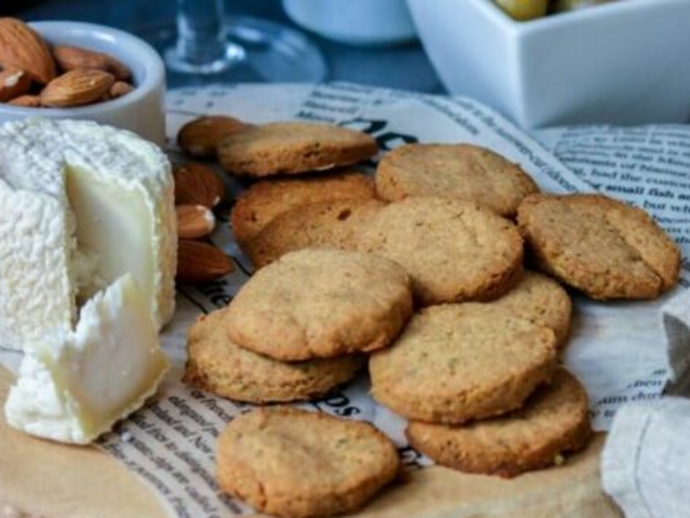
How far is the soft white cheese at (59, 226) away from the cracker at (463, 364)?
The straight-line distance between the soft white cheese at (59, 226) and the cracker at (463, 364) is 4 inches.
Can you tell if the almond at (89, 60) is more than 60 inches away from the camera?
No.
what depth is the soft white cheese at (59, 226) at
The soft white cheese at (59, 226) sits 26 inches from the camera.
